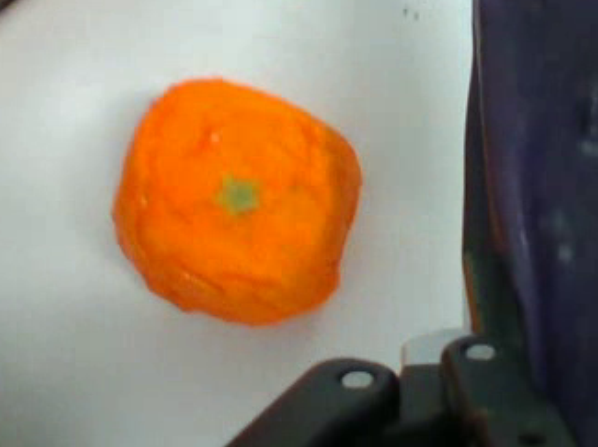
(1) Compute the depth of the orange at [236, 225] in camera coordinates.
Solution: 26.0cm, roughly.
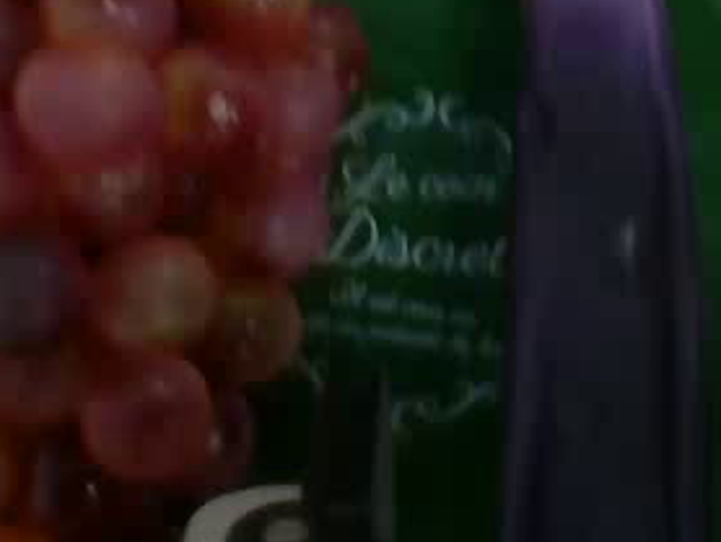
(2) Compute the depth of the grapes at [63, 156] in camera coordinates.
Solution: 24.0cm, roughly.
